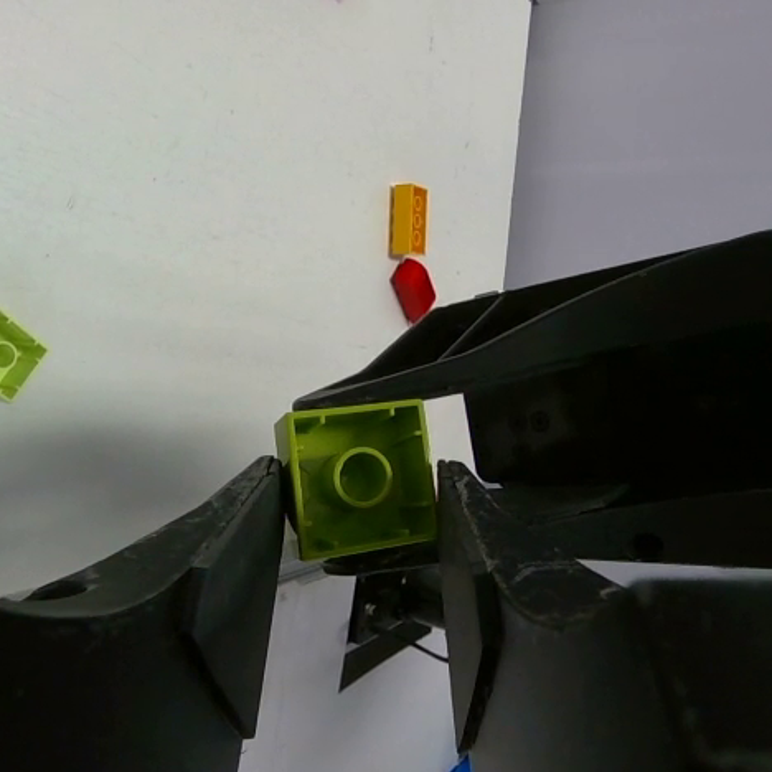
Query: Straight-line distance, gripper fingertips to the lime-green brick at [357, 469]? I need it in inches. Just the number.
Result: 0.1
